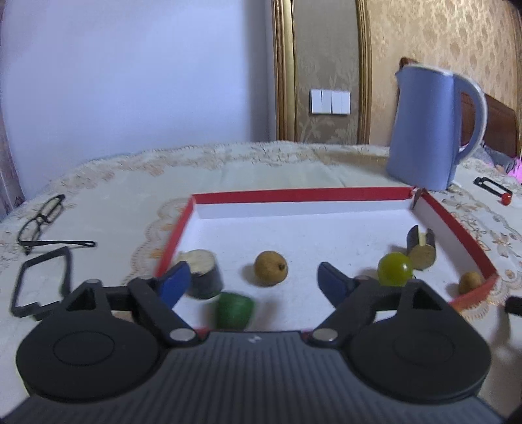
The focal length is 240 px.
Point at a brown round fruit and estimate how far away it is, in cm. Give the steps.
Pixel: (269, 267)
Edges: (270, 250), (270, 286)
Size in the image = 286 - 250 = 36 px
Actual size ≈ 3.0 cm
Depth = focal length * actual size / size in the image = 240 * 3.0 / 36 = 20.0 cm
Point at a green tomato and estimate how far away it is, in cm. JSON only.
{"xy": [394, 269], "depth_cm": 17.4}
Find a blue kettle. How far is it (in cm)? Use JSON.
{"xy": [430, 130], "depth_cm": 32.7}
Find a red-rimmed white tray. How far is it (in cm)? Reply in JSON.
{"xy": [294, 194], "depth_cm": 29.2}
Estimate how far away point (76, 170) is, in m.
0.530
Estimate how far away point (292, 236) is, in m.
0.262
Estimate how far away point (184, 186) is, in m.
0.397
